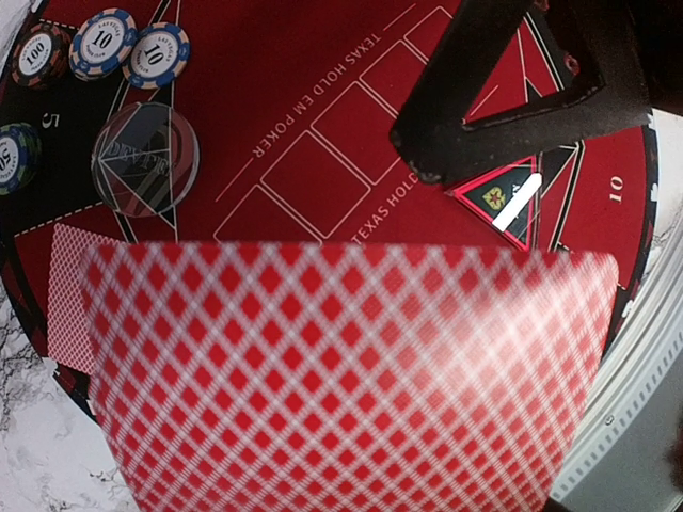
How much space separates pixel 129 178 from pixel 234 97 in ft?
0.223

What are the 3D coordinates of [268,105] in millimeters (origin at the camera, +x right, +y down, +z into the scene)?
(-41, -80, 169)

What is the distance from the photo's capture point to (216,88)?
16.3cm

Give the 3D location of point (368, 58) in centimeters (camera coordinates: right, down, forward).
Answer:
(1.1, -10.9, 17.1)

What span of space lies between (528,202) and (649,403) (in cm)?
28.0

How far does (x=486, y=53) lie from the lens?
2.44 inches

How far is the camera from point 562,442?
0.041 m

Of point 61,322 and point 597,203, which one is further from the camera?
point 597,203

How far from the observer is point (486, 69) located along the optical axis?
6.3cm

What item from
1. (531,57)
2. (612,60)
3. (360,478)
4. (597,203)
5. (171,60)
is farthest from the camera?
(597,203)

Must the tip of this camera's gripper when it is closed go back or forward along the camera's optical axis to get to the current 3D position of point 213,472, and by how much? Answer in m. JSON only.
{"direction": "back", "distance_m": 0.054}

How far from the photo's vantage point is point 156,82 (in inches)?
6.08

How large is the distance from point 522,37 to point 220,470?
25.4 cm

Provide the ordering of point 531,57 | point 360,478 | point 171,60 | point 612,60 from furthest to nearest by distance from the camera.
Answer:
point 531,57 > point 171,60 > point 612,60 > point 360,478

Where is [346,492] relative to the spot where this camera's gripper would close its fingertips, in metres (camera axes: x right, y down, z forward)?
(-0.001, -0.024, -0.054)

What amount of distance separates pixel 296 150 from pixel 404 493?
0.537 feet

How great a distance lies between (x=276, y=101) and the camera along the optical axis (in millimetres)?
169

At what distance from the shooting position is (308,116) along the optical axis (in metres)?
0.173

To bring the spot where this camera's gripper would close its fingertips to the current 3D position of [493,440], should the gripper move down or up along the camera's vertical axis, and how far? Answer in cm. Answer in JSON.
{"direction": "up", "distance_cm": 3.1}

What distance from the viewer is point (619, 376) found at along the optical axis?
244 millimetres

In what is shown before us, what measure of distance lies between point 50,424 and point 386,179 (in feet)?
0.925

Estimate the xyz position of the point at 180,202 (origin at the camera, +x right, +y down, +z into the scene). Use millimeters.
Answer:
(-86, -31, 170)

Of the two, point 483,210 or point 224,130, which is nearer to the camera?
point 224,130

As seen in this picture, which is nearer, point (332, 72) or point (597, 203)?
point (332, 72)

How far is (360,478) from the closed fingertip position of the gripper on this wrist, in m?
0.060

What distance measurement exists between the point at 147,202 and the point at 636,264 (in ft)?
1.096

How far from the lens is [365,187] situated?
183 millimetres
